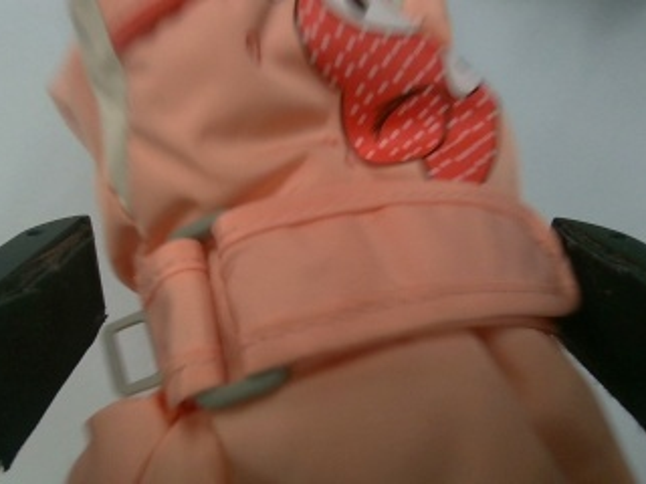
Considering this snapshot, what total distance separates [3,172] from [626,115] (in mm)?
253

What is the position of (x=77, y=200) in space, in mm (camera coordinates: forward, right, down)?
(158, -93, -16)

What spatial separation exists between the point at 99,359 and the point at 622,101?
231 mm

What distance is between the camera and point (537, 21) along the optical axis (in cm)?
20.4

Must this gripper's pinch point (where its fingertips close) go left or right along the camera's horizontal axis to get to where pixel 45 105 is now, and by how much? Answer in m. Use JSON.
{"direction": "left", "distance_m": 0.113}

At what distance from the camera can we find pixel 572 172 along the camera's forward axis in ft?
0.595

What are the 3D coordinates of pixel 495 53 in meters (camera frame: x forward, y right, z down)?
(0.196, 0.075, -0.082)

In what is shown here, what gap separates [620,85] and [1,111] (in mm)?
259

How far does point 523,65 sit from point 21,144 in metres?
0.211

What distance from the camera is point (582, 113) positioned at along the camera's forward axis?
0.624 ft

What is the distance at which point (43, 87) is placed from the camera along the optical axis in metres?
0.171

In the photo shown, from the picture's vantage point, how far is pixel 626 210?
178 mm

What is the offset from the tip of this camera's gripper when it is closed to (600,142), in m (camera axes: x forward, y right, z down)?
(0.073, 0.112, -0.048)

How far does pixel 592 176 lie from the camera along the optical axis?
0.596 feet

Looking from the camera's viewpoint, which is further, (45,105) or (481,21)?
(481,21)

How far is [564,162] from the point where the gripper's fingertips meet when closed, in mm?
124

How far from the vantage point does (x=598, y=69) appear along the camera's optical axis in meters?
0.198

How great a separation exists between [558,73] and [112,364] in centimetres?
21.3

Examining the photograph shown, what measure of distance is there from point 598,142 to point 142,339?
193 millimetres

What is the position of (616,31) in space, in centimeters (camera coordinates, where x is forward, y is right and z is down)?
(20.6, 13.1, -9.4)

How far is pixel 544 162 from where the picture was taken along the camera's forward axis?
0.182m

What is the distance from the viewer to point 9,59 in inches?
6.83

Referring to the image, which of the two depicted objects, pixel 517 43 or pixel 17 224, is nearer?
pixel 17 224

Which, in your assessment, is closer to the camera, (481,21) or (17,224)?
(17,224)
